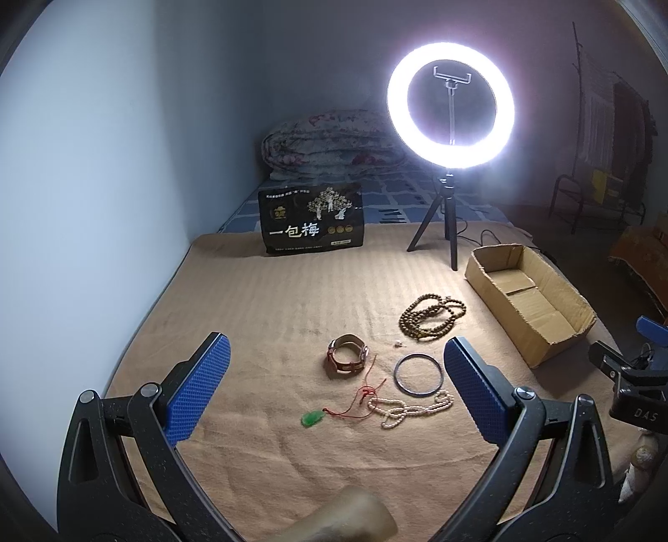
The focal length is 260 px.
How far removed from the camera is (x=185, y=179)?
58.5 centimetres

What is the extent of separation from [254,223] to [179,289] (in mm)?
370

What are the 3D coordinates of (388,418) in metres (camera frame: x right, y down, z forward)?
(0.065, 0.186, 0.261)

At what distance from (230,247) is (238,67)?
829mm

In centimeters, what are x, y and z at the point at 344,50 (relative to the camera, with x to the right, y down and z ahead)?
(5.5, -123.9, 111.7)

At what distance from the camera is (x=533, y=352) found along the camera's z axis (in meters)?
0.27

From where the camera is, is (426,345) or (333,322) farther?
(333,322)

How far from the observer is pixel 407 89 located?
37.6cm

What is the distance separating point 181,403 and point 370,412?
0.26 metres

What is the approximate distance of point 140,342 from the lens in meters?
0.35

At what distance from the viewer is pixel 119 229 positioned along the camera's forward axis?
35.7 centimetres

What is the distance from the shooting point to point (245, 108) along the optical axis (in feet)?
3.07

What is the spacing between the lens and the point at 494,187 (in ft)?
5.31

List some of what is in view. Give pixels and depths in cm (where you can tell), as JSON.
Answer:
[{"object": "metal bangle", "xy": [418, 373]}, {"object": "dark bead necklace", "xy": [431, 317]}, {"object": "tan blanket", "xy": [272, 317], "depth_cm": 41.9}, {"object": "folded quilt", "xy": [330, 146], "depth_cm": 111.3}, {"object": "black printed bag", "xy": [312, 219], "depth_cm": 56.0}, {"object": "tripod", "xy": [449, 201], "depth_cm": 48.4}]

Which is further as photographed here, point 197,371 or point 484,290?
point 484,290

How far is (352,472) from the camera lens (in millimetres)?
207

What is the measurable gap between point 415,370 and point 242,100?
1148 millimetres

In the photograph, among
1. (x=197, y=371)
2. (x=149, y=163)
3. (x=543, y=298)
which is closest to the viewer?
(x=197, y=371)
